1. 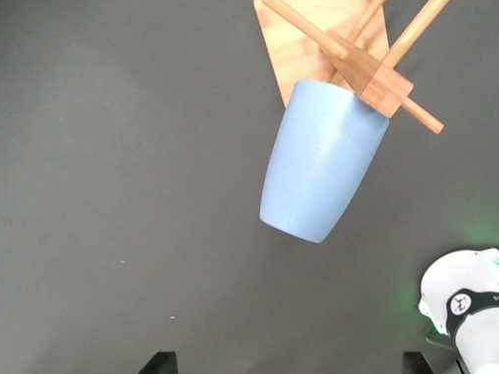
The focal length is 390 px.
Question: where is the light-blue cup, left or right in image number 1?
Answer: right

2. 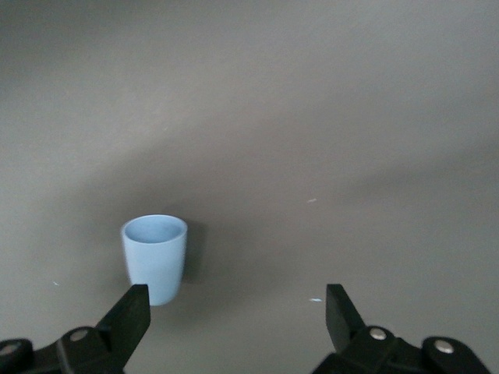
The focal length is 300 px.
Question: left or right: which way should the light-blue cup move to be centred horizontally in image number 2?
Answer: right

